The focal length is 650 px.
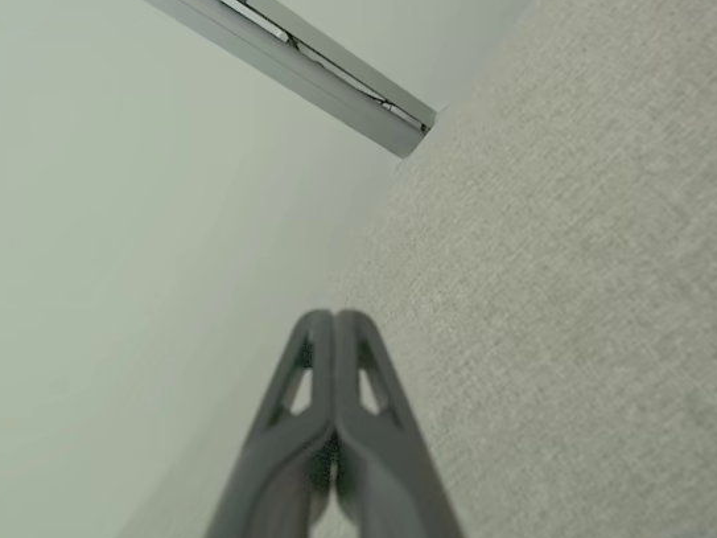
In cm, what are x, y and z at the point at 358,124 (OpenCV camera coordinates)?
(-0.1, -15.3, 69.7)

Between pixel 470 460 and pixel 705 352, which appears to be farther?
pixel 470 460

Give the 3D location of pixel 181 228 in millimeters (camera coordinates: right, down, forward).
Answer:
(-206, -48, 751)

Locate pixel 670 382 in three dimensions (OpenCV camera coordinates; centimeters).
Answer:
(8.1, 2.9, 16.9)

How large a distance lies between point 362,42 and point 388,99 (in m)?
0.065

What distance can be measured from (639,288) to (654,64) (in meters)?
0.093

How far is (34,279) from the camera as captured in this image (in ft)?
2.567

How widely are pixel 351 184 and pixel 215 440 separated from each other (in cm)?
36.3

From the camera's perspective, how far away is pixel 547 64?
0.308 m

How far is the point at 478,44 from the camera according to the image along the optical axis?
2.162 ft

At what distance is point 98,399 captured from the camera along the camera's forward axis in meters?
0.895

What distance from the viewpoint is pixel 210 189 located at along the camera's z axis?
0.727m

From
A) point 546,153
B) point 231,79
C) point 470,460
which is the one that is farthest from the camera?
point 231,79

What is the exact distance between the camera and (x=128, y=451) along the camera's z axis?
955mm

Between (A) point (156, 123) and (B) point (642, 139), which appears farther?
(A) point (156, 123)

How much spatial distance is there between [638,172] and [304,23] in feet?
1.622

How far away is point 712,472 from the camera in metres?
0.149

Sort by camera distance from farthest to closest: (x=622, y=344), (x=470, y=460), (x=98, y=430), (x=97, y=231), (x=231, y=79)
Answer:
(x=98, y=430)
(x=97, y=231)
(x=231, y=79)
(x=470, y=460)
(x=622, y=344)

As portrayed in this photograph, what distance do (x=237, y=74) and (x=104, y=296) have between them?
0.329 m

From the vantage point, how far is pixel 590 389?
188 mm

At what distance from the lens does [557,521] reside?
6.96 inches

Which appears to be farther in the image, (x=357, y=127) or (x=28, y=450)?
(x=28, y=450)

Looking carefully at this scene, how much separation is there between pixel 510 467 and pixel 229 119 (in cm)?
56.6
